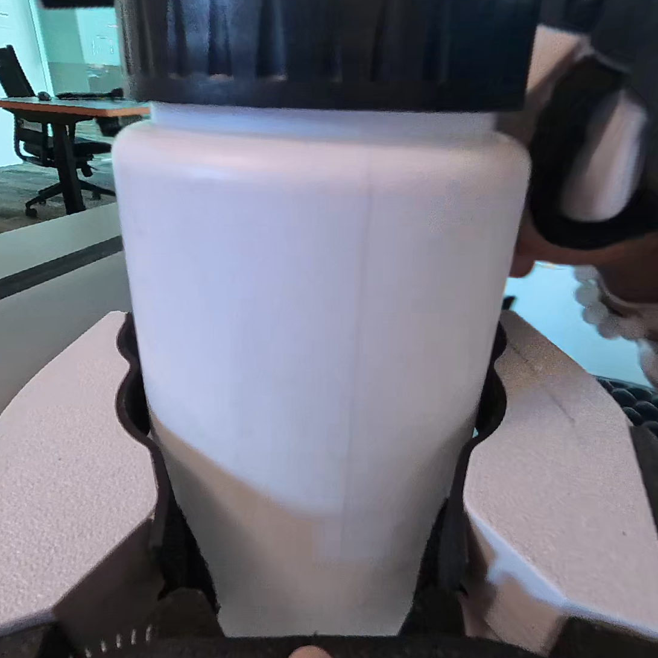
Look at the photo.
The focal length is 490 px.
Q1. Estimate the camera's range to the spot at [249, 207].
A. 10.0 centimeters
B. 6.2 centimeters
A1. B. 6.2 centimeters

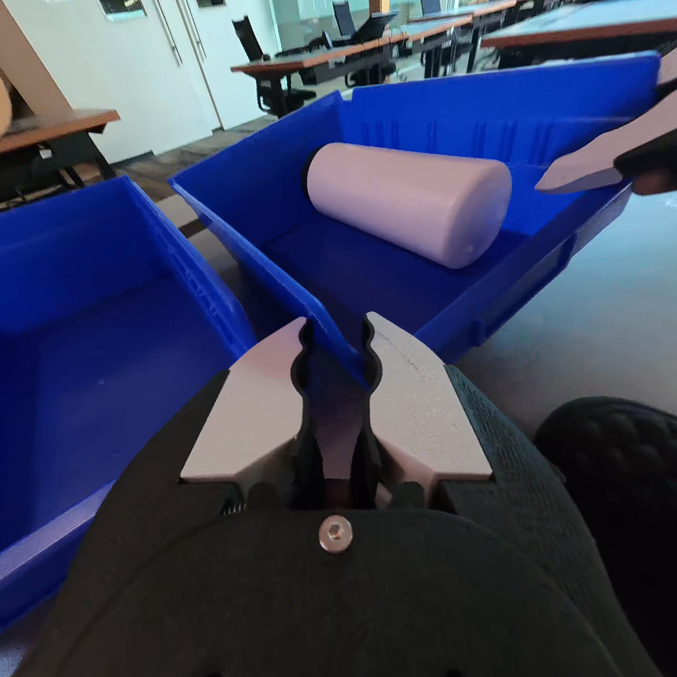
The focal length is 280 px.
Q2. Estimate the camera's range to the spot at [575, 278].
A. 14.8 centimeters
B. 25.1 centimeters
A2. B. 25.1 centimeters

